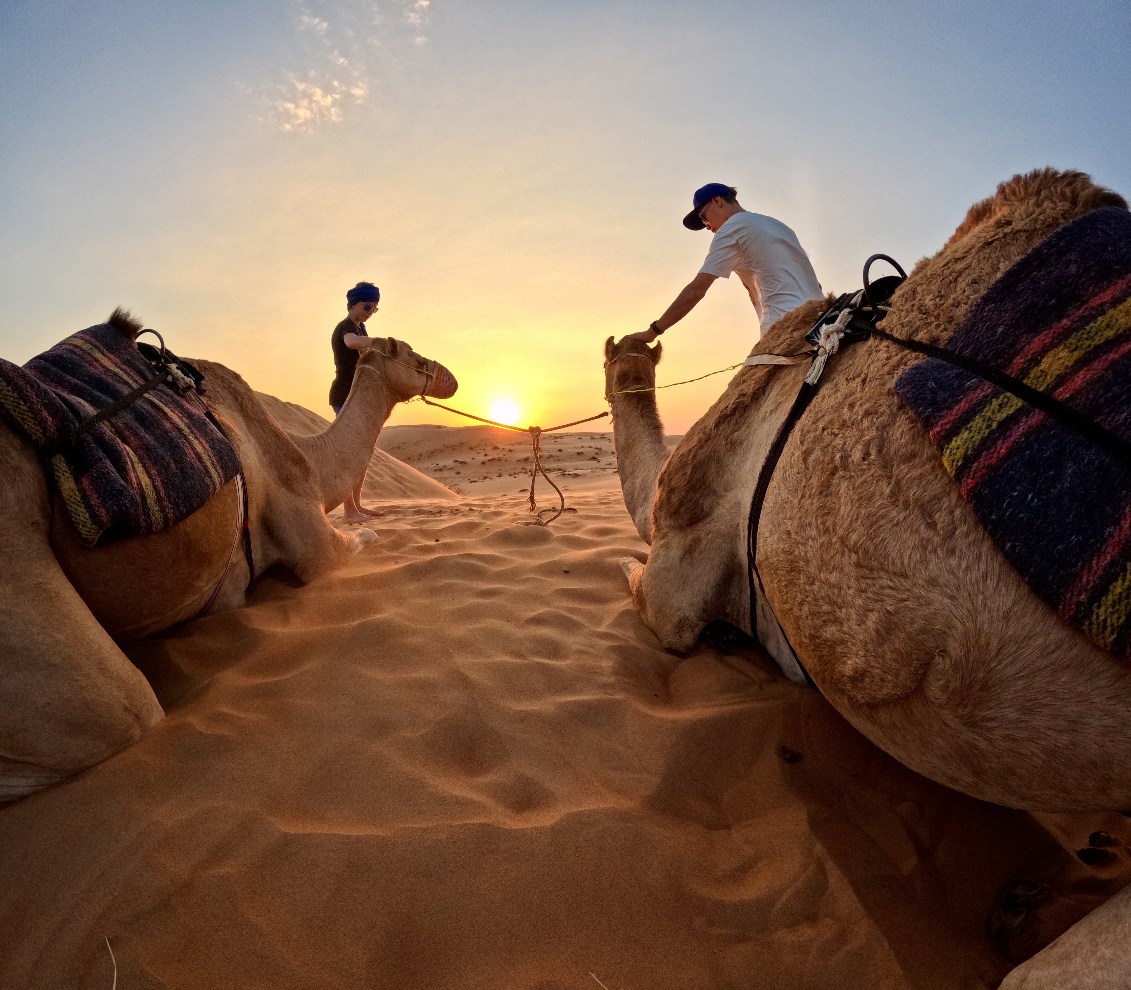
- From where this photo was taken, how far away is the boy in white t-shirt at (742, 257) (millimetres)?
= 3552
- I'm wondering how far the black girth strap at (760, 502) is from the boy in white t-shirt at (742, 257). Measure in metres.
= 2.084
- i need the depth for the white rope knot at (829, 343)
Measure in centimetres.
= 179.0
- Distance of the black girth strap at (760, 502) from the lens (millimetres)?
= 1817
